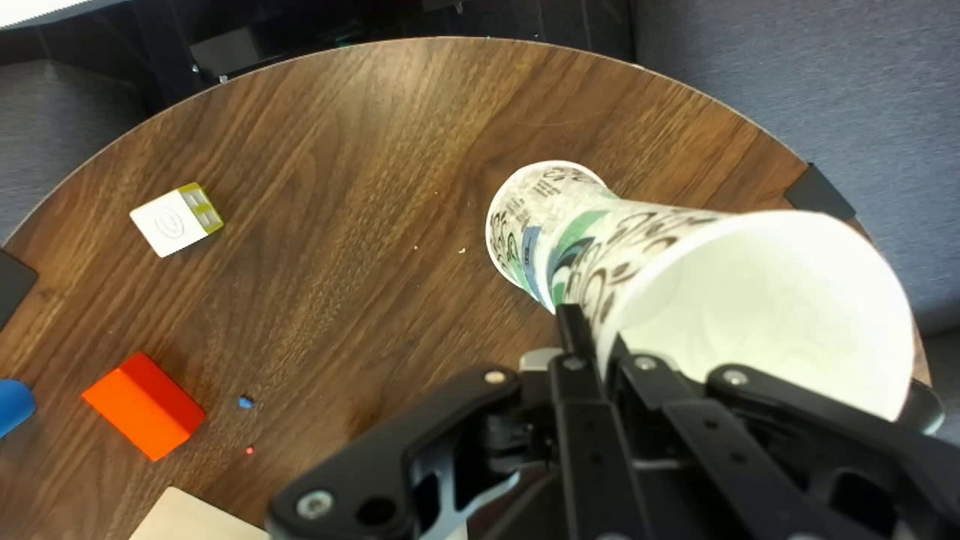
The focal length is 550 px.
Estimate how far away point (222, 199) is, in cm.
33.2
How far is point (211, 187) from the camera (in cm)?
33.0
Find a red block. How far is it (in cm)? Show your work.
Position in the image: (142, 405)
Edges: (109, 372), (183, 442)
Span in the image = √((183 − 109)² + (442 − 372)²) = 102 px
Real span ≈ 6.0 cm
Depth = focal length × real span ÷ span in the image = 550 × 6.0 ÷ 102 = 32.4 cm
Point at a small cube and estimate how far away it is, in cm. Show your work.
Position in the image: (176, 218)
Edges: (164, 194), (189, 245)
Span in the image = √((189 − 164)² + (245 − 194)²) = 57 px
Real span ≈ 3.0 cm
Depth = focal length × real span ÷ span in the image = 550 × 3.0 ÷ 57 = 28.9 cm
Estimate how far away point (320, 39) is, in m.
1.229
